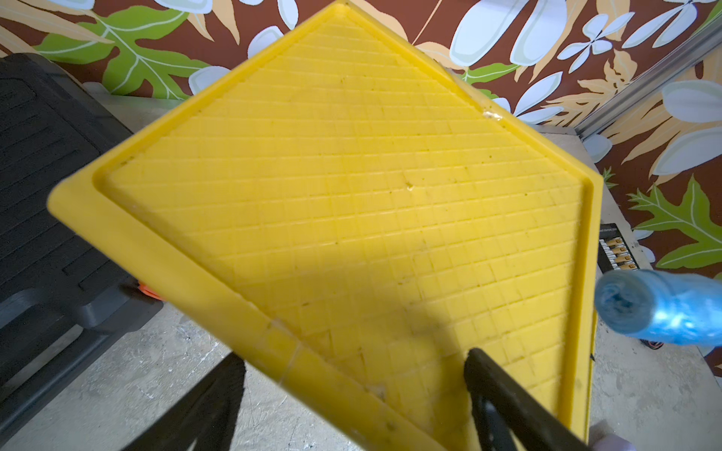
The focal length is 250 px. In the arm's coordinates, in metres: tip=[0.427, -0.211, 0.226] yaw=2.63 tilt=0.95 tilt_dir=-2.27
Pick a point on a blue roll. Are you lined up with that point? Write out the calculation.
Blue roll: at (655, 306)
Where the gripper would land if lowered straight down: (358, 364)
Offset right in the picture ≈ 0.172 m
Offset up in the picture ≈ 0.025 m
Picture right, in the arm's axes = (cos(yaw), sin(yaw)) = (cos(2.63), sin(2.63)) = (-0.872, 0.490)
Picture up, in the arm's axes = (-sin(yaw), cos(yaw)) = (-0.490, -0.872)
Move = offset right × picture right + offset up × picture up = 0.172 × (-0.872, 0.490) + 0.025 × (-0.490, -0.872) = (-0.162, 0.062) m
New position = tip + move = (0.427, -0.211) + (-0.162, 0.062) = (0.265, -0.149) m
Distance to move = √((-0.162)² + 0.062²) = 0.173 m
Lined up (within 0.02 m)? 0.173 ≥ 0.02, so no
